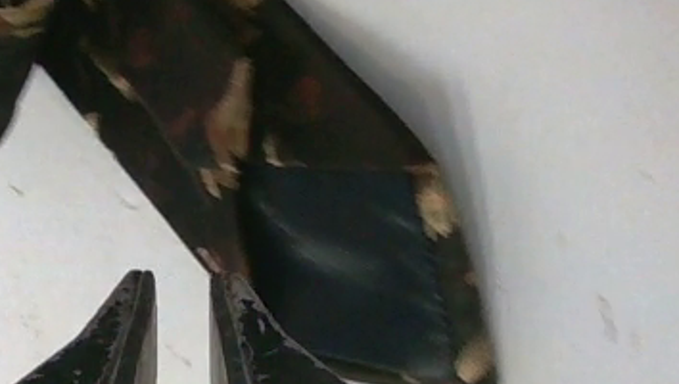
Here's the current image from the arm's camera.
the surface at x=605, y=235 z-depth: 0.171 metres
distance from the surface at x=173, y=104 to the surface at x=0, y=25: 0.044 metres
distance camera to the surface at x=0, y=25: 0.179 metres
the surface at x=244, y=37 vs the surface at x=102, y=202 nearer: the surface at x=244, y=37
the surface at x=102, y=202 → the surface at x=244, y=37 length: 0.085 metres
depth reading for the surface at x=424, y=383: 0.197 metres
the surface at x=173, y=104 depth value: 0.195 metres
the surface at x=568, y=271 camera depth: 0.178 metres
